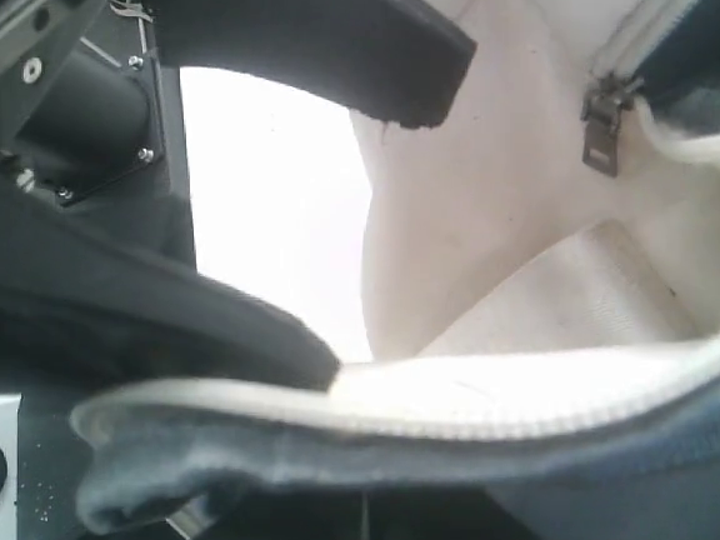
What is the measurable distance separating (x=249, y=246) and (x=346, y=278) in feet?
0.240

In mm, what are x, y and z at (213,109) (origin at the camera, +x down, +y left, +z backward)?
(-109, 100, -419)

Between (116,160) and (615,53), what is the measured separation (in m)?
0.380

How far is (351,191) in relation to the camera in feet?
1.160

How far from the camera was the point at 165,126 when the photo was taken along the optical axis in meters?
0.439

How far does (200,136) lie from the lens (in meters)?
0.420

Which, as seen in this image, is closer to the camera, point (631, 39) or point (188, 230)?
point (631, 39)

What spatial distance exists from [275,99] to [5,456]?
16.47 inches

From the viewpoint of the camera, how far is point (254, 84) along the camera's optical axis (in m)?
0.407

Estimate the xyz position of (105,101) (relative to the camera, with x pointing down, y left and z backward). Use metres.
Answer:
(-0.113, 0.171, -0.417)

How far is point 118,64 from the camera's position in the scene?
46.8 cm

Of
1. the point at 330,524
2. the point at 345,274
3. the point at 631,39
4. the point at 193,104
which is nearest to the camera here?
the point at 330,524

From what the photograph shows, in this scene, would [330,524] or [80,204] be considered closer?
[330,524]

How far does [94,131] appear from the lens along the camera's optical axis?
1.377ft

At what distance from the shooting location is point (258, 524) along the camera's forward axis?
6.9 centimetres

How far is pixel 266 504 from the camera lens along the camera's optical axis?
73 mm

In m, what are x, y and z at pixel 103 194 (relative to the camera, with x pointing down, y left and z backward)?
(-0.056, 0.191, -0.462)

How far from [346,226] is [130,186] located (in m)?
0.188

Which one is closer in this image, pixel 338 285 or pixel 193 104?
pixel 338 285

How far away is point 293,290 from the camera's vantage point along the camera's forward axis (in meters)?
0.358

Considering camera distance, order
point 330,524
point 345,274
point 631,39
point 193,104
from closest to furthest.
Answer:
point 330,524, point 631,39, point 345,274, point 193,104

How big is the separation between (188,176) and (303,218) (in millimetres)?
104

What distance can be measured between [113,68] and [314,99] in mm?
184
